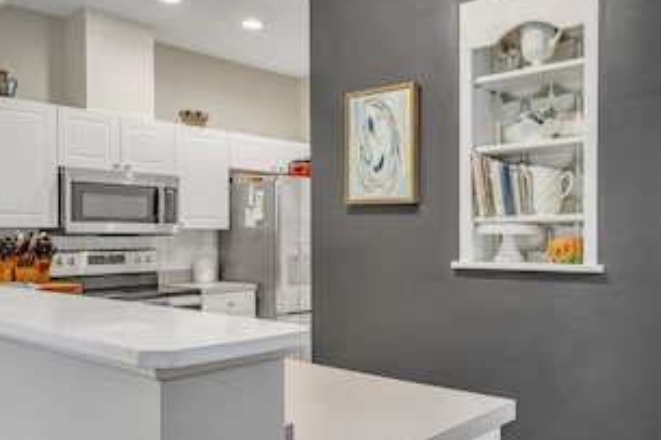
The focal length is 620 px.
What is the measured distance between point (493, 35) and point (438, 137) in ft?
1.48

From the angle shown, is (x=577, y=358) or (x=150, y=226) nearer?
(x=577, y=358)

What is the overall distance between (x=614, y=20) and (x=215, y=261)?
3.61 metres

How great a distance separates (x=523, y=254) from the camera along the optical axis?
7.79ft

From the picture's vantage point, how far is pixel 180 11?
418 cm

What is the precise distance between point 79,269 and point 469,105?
2892 millimetres

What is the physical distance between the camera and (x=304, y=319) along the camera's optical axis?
4.62 meters

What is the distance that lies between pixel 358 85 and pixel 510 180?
0.90m

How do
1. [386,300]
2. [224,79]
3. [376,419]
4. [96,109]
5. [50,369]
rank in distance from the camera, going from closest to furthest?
[50,369], [376,419], [386,300], [96,109], [224,79]

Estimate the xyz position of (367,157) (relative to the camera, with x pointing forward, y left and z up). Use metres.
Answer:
(2.78, -0.18, 0.28)

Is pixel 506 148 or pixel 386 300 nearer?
pixel 506 148

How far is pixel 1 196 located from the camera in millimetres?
3694

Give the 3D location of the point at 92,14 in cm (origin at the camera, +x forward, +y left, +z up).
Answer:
(423, 144, 128)

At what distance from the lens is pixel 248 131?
17.9 feet

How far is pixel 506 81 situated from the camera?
2.37 metres

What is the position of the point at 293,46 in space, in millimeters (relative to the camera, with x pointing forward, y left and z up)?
(4768, 232, 1285)

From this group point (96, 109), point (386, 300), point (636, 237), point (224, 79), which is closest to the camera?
point (636, 237)

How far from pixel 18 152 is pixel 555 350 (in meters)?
3.08

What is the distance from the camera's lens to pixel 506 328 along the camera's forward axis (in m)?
2.30

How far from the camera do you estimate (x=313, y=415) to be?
1202 mm

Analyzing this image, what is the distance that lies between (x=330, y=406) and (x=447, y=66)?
1.67m

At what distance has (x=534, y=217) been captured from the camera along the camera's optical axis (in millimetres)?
2234

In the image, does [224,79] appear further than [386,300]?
Yes
